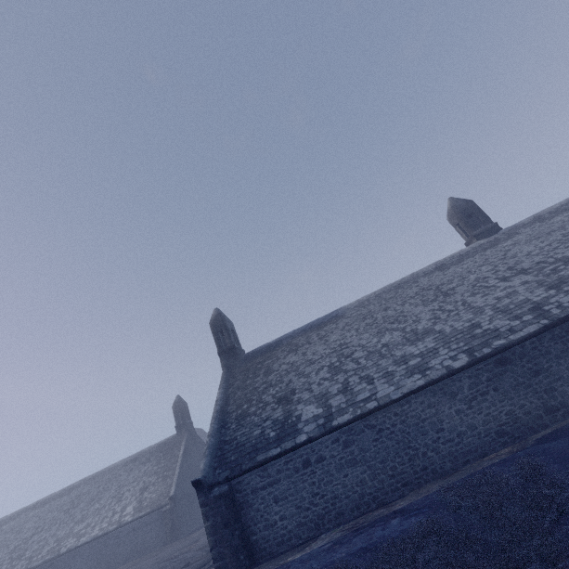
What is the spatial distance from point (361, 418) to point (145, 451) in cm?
3341

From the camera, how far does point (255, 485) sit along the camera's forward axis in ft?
36.9

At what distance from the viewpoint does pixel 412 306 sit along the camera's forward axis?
53.7 ft

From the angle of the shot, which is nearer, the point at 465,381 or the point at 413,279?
the point at 465,381

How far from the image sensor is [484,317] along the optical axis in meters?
13.1

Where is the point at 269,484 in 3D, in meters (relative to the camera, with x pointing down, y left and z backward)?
(7.67, 0.56, -11.18)

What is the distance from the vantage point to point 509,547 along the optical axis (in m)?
4.51

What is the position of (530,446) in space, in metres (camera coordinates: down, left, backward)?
(5.13, -7.77, -9.30)

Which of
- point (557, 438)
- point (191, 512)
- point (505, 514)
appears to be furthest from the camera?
point (191, 512)

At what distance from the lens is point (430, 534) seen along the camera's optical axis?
6.05m

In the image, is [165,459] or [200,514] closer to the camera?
[200,514]

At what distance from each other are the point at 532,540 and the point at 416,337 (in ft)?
31.7

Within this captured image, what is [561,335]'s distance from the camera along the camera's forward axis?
11.1 meters

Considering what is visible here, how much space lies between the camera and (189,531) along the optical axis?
85.5 ft

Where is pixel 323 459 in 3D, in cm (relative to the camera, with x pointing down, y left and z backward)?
(668, -148, -1114)

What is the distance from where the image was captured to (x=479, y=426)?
1054 cm

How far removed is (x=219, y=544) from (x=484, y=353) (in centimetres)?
1204

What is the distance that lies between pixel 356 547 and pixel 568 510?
517 centimetres

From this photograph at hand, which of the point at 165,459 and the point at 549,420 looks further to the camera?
the point at 165,459

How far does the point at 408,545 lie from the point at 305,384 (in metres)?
8.40

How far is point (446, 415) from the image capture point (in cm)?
1088

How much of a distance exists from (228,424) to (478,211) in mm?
21094

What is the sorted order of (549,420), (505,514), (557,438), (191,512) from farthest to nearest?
1. (191,512)
2. (549,420)
3. (557,438)
4. (505,514)
